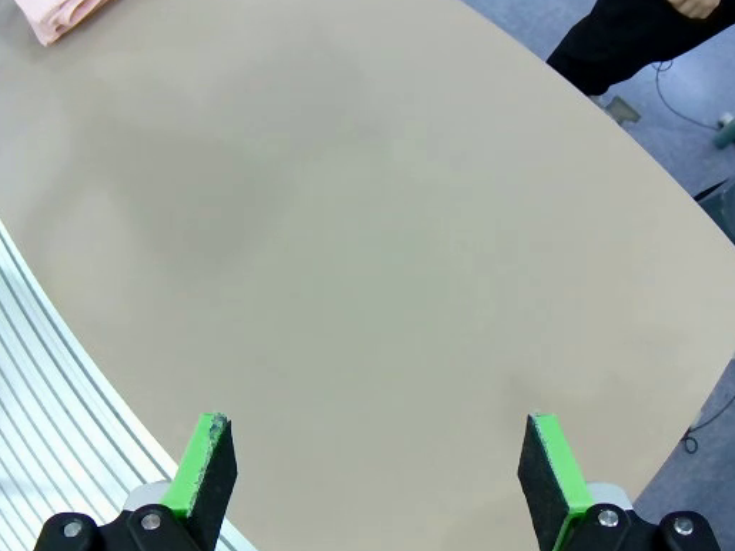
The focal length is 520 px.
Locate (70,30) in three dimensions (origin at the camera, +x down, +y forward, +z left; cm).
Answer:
(-34.5, 58.5, 41.4)

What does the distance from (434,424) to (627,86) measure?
1.618 metres

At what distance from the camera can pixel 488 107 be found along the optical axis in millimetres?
550

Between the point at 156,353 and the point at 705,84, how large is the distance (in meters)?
2.037

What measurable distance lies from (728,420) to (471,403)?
4.392ft

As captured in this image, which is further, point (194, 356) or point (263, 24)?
point (263, 24)

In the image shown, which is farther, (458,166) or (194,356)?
(458,166)

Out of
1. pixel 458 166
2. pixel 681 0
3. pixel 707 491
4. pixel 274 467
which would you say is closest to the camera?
pixel 274 467

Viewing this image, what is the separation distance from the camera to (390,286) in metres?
0.500

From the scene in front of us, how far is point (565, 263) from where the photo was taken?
507mm

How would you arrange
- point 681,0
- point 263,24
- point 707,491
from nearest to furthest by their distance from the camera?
point 263,24, point 681,0, point 707,491

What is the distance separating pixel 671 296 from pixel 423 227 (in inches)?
11.26

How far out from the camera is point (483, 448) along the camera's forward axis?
0.463 meters

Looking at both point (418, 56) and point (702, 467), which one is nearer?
point (418, 56)

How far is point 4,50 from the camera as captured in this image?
0.582m

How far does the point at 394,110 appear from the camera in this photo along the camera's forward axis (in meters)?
0.548

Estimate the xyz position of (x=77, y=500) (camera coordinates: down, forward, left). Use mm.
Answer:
(304, 580, 393)

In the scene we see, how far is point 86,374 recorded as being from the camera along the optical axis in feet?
2.040

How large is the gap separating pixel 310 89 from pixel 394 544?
1.586ft

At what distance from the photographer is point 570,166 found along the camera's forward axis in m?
0.534

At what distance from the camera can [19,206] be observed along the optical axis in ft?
1.709

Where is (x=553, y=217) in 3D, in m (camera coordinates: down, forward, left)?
(-0.061, 0.519, -0.195)

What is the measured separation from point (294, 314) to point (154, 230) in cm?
17.7
